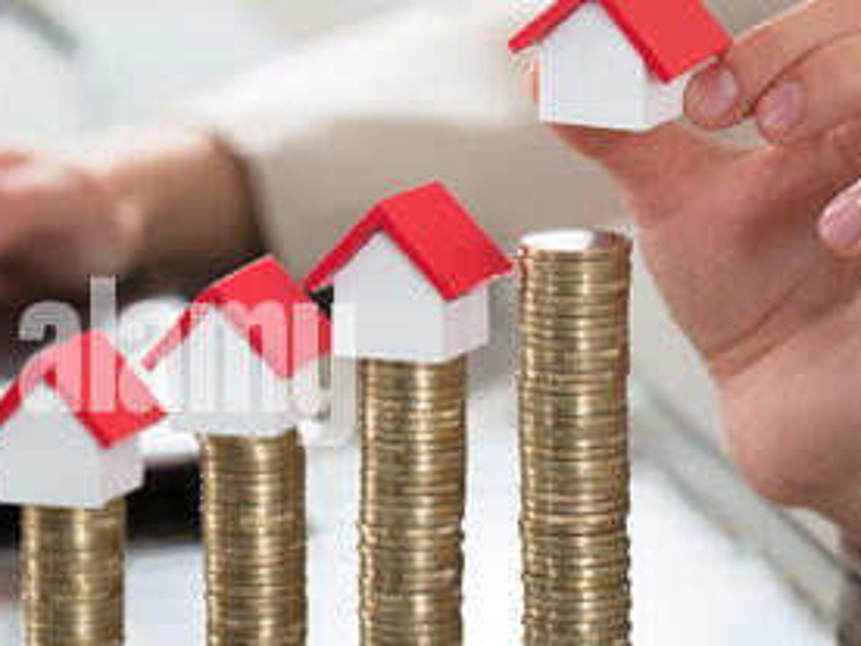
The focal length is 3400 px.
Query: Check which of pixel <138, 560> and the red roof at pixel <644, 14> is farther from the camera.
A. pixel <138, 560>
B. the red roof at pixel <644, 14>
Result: A.
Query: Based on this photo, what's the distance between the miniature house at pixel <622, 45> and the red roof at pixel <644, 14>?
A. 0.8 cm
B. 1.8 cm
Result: A.
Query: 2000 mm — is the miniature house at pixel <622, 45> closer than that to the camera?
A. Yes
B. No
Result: A.
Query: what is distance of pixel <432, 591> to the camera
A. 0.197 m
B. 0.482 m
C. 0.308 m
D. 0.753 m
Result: D.
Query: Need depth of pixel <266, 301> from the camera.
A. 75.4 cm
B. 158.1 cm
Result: A.
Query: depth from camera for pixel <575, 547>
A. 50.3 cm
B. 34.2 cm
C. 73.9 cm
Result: C.
